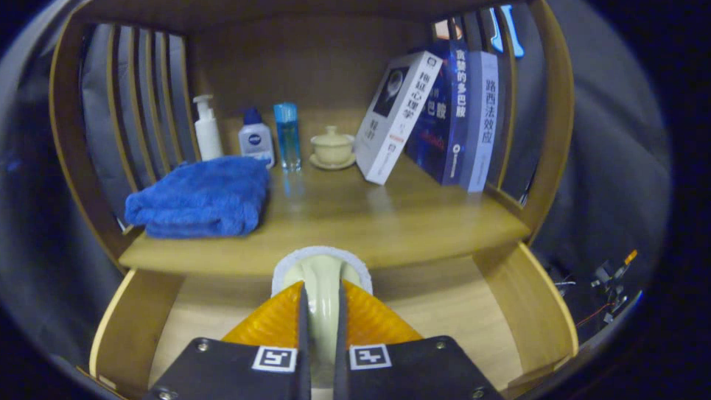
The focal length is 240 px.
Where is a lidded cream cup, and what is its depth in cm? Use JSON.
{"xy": [332, 146], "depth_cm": 40.3}
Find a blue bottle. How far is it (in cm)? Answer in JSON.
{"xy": [286, 127], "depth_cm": 39.5}
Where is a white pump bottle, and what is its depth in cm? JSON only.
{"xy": [207, 130], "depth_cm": 39.8}
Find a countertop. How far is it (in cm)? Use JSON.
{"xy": [378, 226], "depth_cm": 27.8}
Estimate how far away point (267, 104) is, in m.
0.459
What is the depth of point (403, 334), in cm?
7.9
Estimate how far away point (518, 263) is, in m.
0.232
